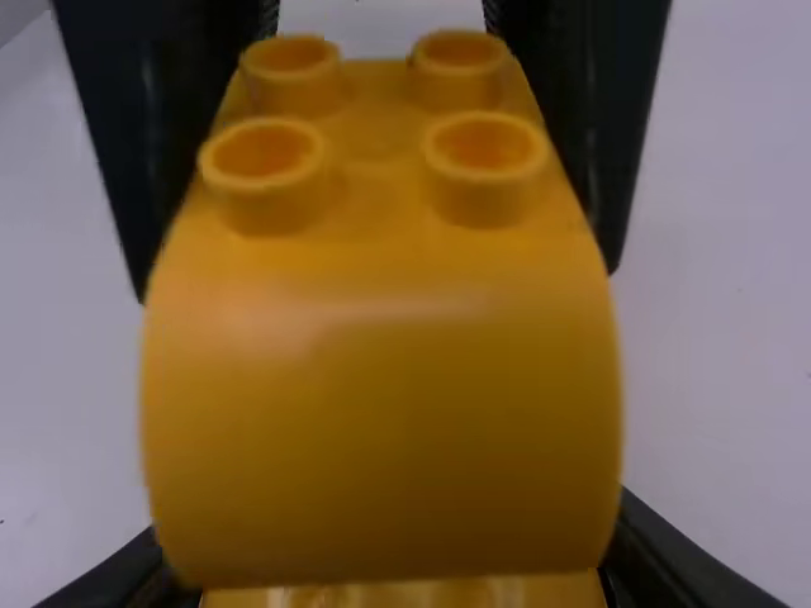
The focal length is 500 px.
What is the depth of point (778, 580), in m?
0.09
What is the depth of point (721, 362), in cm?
11.8
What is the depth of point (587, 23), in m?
0.04
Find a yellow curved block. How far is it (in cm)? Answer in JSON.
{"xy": [382, 430], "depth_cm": 3.6}
